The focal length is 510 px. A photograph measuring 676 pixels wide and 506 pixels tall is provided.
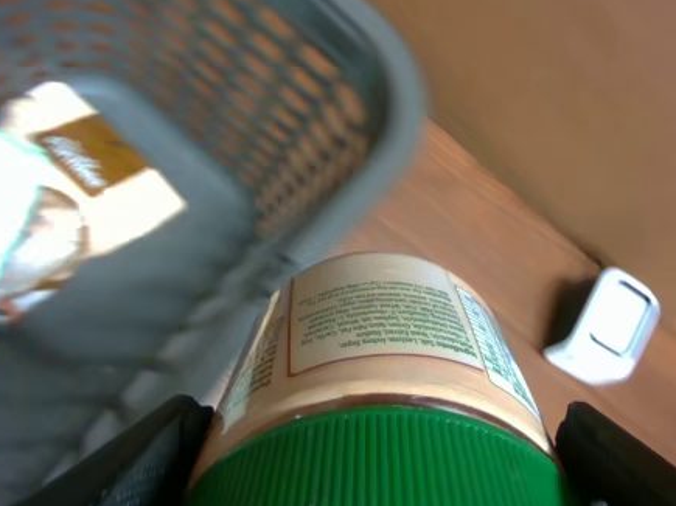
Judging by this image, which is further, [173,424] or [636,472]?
[173,424]

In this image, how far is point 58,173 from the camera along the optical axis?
421mm

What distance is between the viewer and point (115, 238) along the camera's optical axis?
45.0cm

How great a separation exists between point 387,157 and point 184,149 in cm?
27.6

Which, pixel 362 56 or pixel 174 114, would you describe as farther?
pixel 174 114

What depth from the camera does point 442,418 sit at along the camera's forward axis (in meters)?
0.070

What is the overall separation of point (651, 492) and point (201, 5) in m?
0.380

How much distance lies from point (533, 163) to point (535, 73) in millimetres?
132

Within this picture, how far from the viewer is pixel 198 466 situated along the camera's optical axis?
0.267ft

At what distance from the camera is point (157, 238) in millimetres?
468

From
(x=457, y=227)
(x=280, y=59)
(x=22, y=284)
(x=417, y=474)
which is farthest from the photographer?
(x=457, y=227)

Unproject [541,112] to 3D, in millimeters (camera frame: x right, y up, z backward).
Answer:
(237, 164, -567)

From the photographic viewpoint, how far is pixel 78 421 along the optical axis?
0.415 meters

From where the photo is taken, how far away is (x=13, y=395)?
1.331 ft

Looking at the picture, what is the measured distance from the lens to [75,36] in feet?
1.448

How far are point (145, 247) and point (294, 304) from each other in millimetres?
392

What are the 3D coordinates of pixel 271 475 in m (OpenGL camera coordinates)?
(-0.009, -0.029, -0.067)

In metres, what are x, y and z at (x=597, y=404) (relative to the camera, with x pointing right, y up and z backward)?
(0.339, -0.198, -0.632)

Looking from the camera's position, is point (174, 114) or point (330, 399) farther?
point (174, 114)

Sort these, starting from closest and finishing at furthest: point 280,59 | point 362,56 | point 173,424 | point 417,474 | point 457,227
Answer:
point 417,474, point 173,424, point 362,56, point 280,59, point 457,227

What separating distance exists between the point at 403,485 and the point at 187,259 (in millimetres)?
436

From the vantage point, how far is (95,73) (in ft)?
1.568

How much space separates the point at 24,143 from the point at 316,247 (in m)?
0.286
